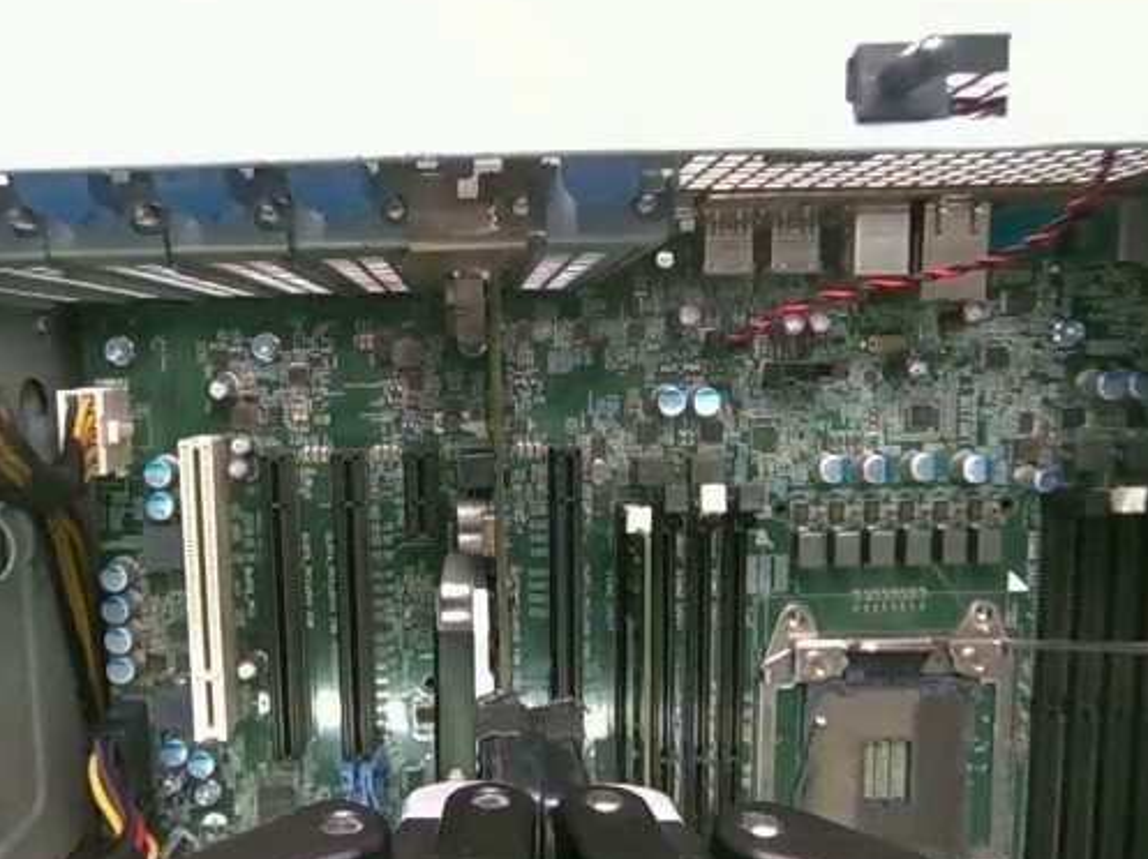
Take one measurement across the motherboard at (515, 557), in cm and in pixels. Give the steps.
Real size ≈ 27.5 cm
Endpoints: (102, 567), (1049, 545)
Size in pixels = √((1049 - 102)² + (567 - 545)²) = 947 px
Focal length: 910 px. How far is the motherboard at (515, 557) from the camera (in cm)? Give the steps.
Depth = focal length · real size / size in pixels = 910 · 27.5 / 947 = 26.4 cm
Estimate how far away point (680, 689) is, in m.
0.266
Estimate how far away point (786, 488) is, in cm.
26.2
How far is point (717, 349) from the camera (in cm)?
25.7
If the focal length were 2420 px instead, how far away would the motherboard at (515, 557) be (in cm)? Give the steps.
Depth = focal length · real size / size in pixels = 2420 · 27.5 / 947 = 70.3 cm
